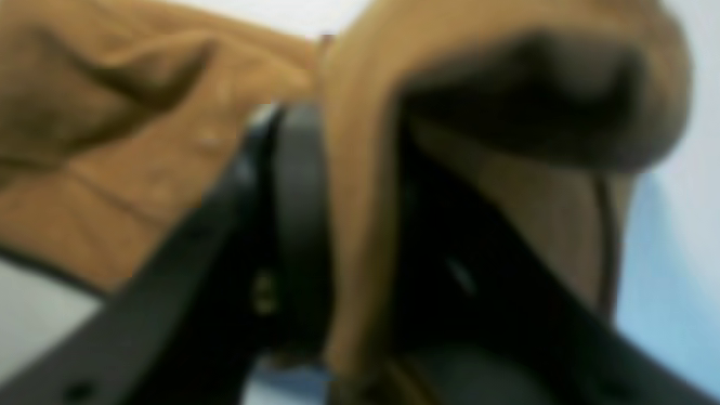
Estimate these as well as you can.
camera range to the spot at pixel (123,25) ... 225 millimetres
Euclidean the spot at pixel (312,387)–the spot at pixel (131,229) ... 95 millimetres
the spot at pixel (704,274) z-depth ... 231 millimetres
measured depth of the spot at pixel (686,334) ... 233 millimetres
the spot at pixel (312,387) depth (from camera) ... 241 millimetres
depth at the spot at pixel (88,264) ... 230 millimetres
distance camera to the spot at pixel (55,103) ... 224 millimetres
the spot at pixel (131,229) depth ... 224 millimetres
